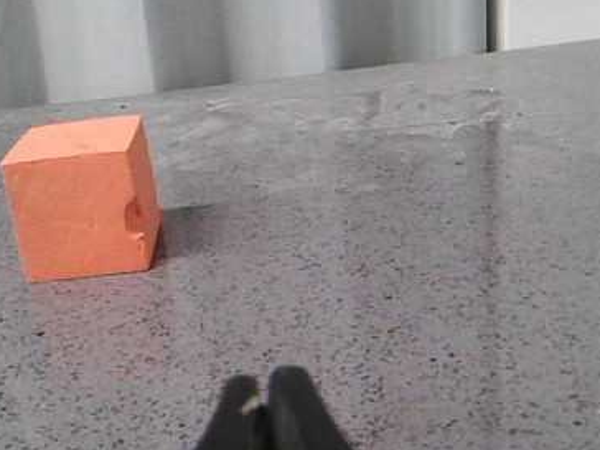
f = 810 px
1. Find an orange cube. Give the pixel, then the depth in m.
[81, 198], 0.373 m
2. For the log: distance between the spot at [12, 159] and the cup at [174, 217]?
The camera can't see the cup from here.
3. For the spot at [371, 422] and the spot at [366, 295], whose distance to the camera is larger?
The spot at [366, 295]
